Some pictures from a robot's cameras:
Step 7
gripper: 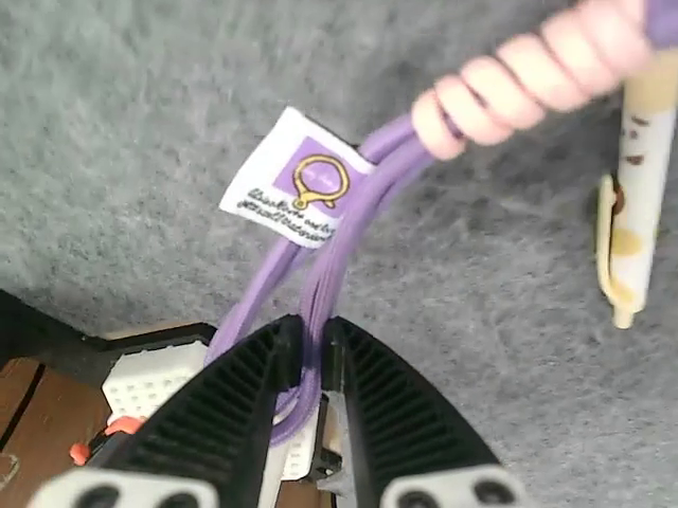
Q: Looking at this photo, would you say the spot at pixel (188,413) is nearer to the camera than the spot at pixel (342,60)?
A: Yes
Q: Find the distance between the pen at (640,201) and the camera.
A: 0.134 m
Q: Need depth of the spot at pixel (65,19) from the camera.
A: 0.130 m
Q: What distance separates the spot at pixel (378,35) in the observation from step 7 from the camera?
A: 0.120 m
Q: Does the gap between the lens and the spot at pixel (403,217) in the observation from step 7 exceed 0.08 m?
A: Yes
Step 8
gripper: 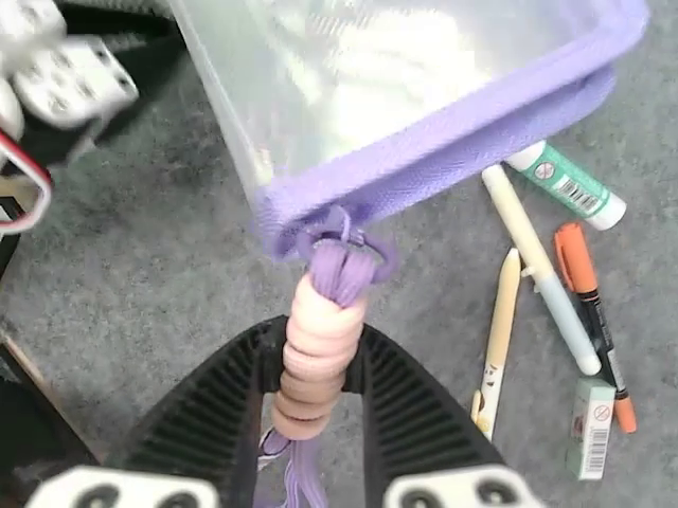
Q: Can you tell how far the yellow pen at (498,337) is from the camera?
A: 0.282 m
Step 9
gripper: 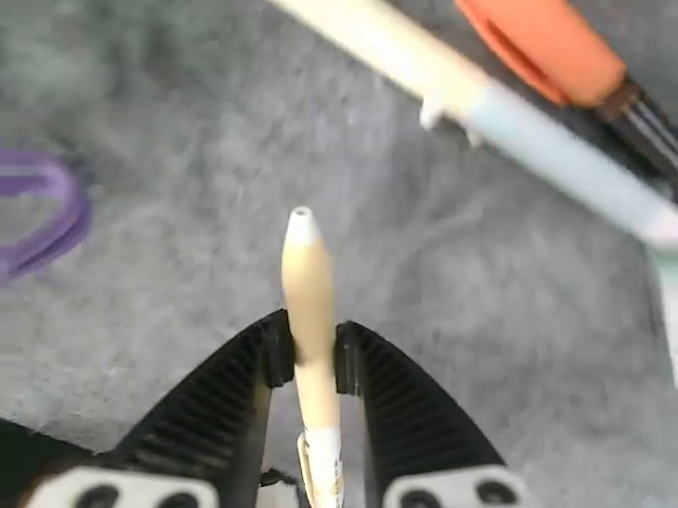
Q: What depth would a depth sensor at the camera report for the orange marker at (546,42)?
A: 0.117 m
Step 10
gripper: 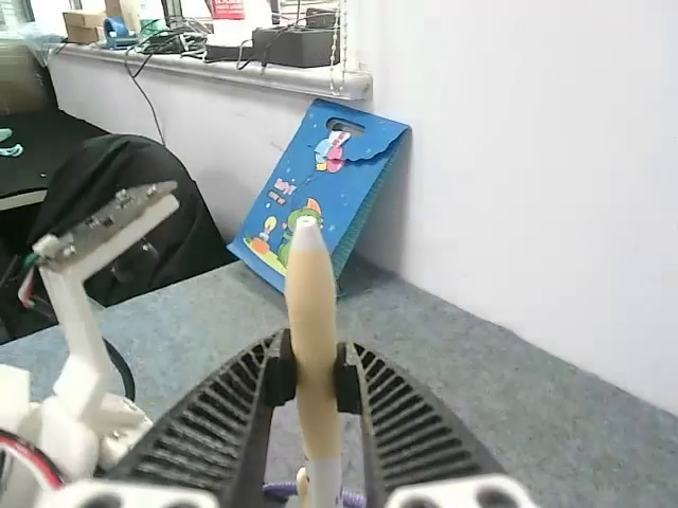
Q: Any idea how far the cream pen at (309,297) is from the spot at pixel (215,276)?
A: 0.618 m
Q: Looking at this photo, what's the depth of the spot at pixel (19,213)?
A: 1.130 m
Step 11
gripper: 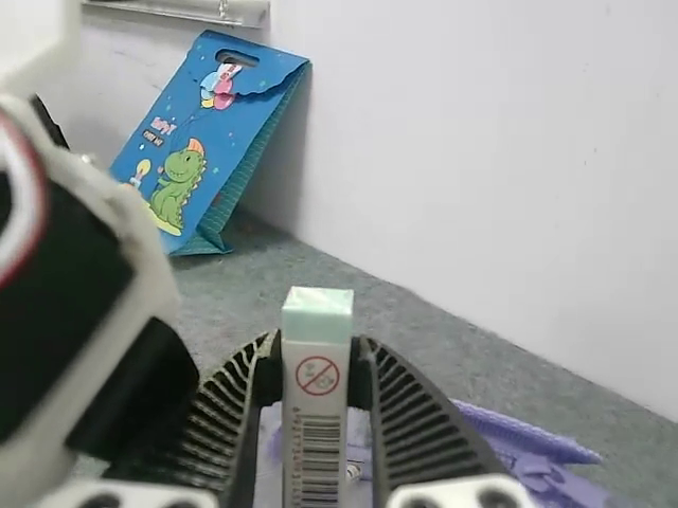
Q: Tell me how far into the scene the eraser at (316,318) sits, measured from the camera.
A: 0.119 m
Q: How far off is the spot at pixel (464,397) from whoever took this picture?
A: 0.384 m
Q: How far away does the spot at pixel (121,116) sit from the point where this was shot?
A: 0.826 m
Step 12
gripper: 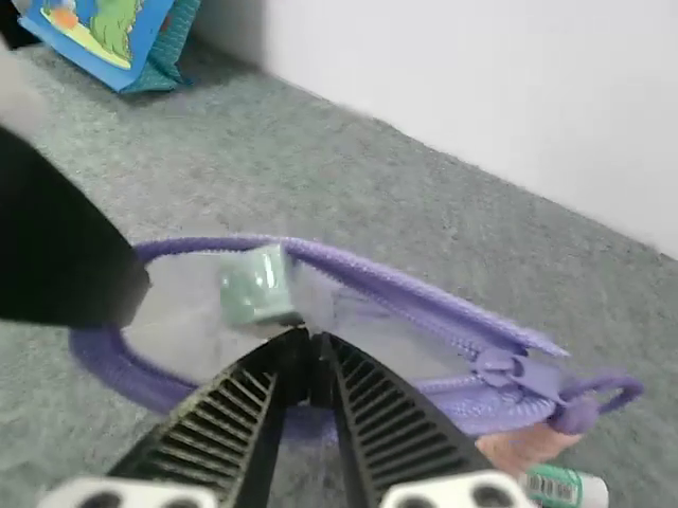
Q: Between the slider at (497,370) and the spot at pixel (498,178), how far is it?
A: 0.340 m
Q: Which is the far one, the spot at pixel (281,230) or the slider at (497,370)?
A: The spot at pixel (281,230)
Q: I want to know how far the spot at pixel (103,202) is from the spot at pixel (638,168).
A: 0.430 m
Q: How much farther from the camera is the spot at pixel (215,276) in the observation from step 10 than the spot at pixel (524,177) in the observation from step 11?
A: 0.277 m
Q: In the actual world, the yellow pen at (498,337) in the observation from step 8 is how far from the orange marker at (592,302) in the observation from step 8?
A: 0.059 m
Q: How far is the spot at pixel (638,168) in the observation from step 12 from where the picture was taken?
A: 0.386 m
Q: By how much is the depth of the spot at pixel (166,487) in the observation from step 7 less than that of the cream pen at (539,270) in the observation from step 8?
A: 0.203 m
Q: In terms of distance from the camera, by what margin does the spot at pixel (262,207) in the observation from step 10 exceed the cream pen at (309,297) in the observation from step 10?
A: 0.652 m
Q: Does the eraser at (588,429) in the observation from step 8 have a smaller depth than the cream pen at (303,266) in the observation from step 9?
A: No
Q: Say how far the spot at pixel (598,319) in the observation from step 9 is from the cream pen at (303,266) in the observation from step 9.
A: 0.126 m
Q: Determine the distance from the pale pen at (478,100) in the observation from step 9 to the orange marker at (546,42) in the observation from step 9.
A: 0.020 m
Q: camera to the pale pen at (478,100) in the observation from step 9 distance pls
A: 0.124 m
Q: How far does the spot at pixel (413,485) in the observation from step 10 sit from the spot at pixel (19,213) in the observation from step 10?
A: 1.296 m
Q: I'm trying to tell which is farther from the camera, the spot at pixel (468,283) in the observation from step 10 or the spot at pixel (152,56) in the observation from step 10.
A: The spot at pixel (152,56) in the observation from step 10
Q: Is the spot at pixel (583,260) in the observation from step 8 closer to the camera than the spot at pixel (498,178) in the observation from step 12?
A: Yes
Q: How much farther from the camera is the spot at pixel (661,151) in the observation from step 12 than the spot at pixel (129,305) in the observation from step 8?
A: 0.109 m
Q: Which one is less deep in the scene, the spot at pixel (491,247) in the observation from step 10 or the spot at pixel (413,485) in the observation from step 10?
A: The spot at pixel (413,485) in the observation from step 10
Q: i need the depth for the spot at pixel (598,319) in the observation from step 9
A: 0.178 m
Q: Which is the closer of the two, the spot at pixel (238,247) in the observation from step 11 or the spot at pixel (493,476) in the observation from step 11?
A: The spot at pixel (493,476) in the observation from step 11
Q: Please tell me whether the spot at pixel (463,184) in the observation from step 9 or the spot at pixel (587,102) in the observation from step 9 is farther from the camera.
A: The spot at pixel (463,184) in the observation from step 9
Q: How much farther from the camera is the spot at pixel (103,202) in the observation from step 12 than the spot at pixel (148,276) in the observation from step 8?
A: 0.128 m
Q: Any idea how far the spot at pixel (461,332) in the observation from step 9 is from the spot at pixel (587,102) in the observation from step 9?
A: 0.097 m
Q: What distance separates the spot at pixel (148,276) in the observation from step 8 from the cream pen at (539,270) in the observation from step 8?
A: 0.218 m
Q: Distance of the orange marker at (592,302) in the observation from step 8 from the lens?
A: 0.284 m
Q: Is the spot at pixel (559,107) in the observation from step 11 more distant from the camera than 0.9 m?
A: No
